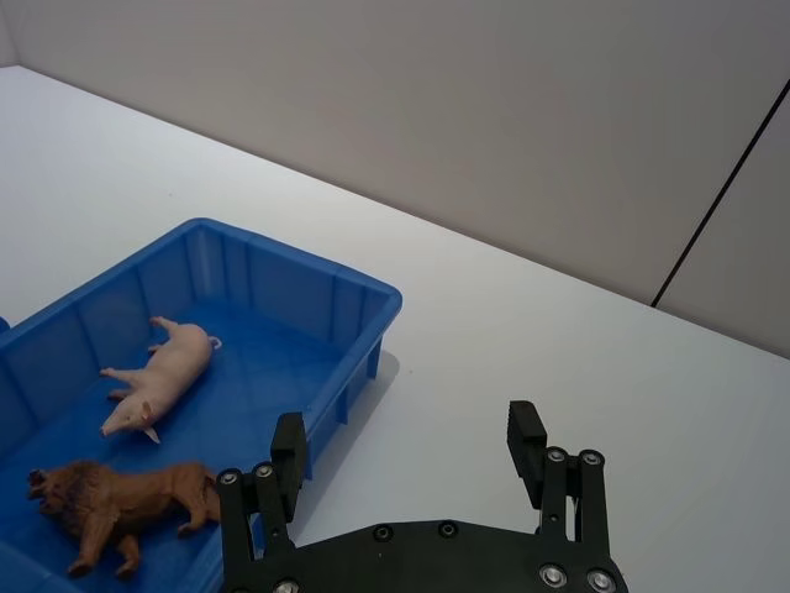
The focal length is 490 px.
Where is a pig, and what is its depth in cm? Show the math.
Location: (177, 363)
Endpoints: (113, 433), (181, 324)
Apparent size = √((181 − 113)² + (433 − 324)²) = 128 px
Physical size ≈ 8.3 cm
Distance from the camera = focal length × physical size ÷ apparent size = 490 × 8.3 ÷ 128 = 31.8 cm
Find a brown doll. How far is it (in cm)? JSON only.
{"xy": [100, 505], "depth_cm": 24.1}
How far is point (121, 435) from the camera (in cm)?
30.1
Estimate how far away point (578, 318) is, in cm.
45.4
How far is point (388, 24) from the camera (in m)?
0.469
